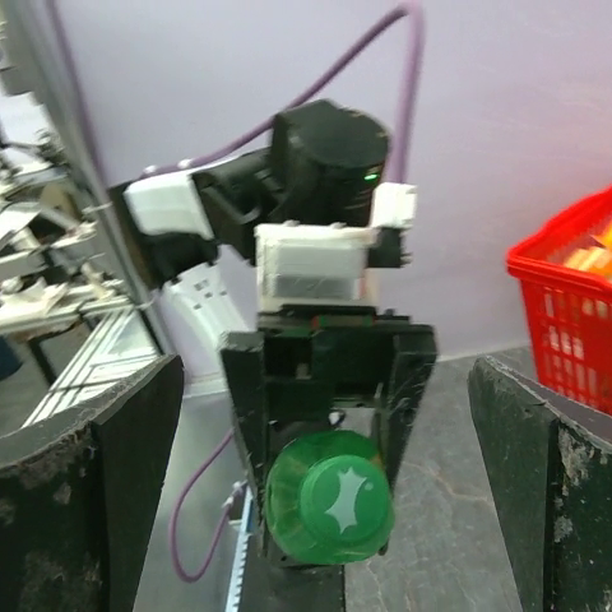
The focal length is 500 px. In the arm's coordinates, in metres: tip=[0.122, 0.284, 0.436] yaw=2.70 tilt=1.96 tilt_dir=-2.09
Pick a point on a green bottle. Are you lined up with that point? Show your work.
Green bottle: at (329, 502)
Spot straight below the gripper: (351, 475)
Offset right in the image ~ -0.009 m
Offset up in the image ~ -0.004 m
Image right, in the arm's axes = (cos(yaw), sin(yaw)) = (cos(2.70), sin(2.70)) = (-0.904, 0.427)
Image up, in the arm's axes = (-sin(yaw), cos(yaw)) = (-0.427, -0.904)
Move = offset right * image right + offset up * image up = -0.009 * (-0.904, 0.427) + (-0.004) * (-0.427, -0.904) = (0.010, 0.000) m
Target = tip + move = (0.122, 0.284) + (0.010, 0.000) = (0.132, 0.284) m
Length of the move = sqrt(0.010**2 + 0.000**2) = 0.010 m
Lined up (within 0.02 m)? 0.010 < 0.02, so yes
